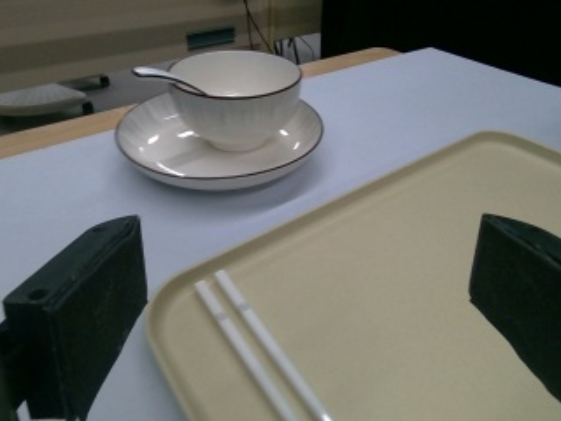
closest between pixel x=409, y=185 and pixel x=369, y=313	pixel x=369, y=313
larger camera distance the plate at x=156, y=148 or pixel x=23, y=34	pixel x=23, y=34
Euclidean the chopsticks at x=244, y=349–pixel x=25, y=135	15 inches
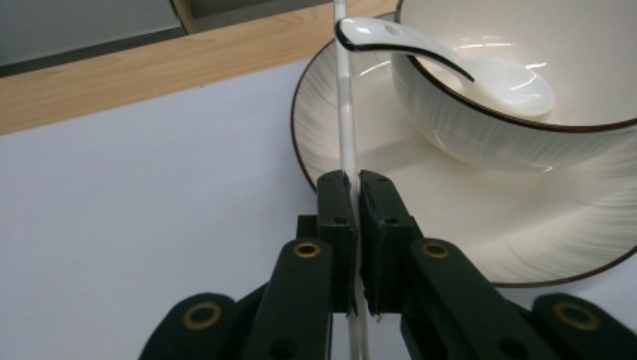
closest between the white spoon at x=451, y=63 and pixel x=191, y=240	the white spoon at x=451, y=63
larger camera distance pixel x=260, y=144 or pixel x=452, y=209	pixel x=260, y=144
Euclidean pixel x=452, y=209–the white spoon at x=451, y=63	3 inches
